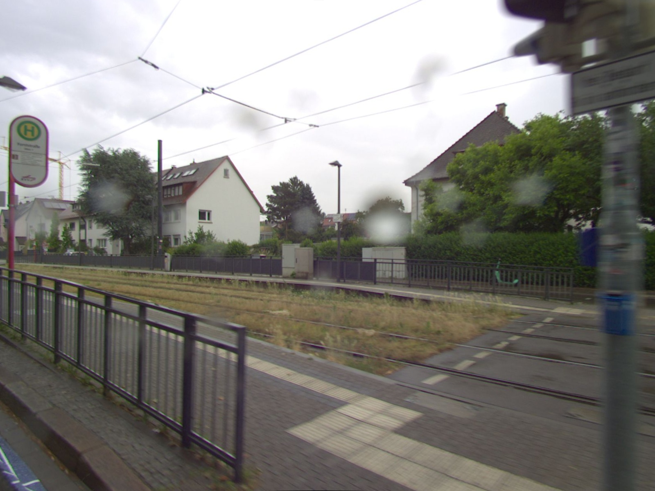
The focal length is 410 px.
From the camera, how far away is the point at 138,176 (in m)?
42.7

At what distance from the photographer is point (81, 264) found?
3314 centimetres

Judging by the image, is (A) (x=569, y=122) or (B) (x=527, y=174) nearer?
(A) (x=569, y=122)

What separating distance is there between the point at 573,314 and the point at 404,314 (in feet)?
12.7

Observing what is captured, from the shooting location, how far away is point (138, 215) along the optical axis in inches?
1673

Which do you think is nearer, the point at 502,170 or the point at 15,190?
the point at 15,190

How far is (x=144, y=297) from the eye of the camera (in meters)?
13.7

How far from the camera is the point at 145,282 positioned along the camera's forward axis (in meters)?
20.5

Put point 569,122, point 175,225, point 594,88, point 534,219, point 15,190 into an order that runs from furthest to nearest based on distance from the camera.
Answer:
point 175,225 > point 534,219 > point 15,190 > point 569,122 > point 594,88

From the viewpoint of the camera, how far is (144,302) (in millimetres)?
12220

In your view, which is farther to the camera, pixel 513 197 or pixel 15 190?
pixel 513 197

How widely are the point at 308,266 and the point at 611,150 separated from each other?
1255cm

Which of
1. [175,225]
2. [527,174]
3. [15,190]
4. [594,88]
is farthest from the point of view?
[175,225]

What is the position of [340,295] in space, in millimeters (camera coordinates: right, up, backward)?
(407, -1533, -12883)

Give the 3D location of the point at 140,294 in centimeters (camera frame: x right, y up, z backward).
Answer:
(-651, -166, -1411)

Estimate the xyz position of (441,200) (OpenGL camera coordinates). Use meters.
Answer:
(5.87, 2.23, -21.06)

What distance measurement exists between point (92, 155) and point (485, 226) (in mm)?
41160

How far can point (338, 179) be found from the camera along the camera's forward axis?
15936mm

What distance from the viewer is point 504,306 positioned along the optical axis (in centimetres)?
1063

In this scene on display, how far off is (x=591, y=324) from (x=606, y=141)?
34.1ft

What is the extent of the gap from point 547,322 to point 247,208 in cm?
4469

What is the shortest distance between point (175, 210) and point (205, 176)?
5.25 metres

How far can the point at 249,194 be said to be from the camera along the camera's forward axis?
2002 inches
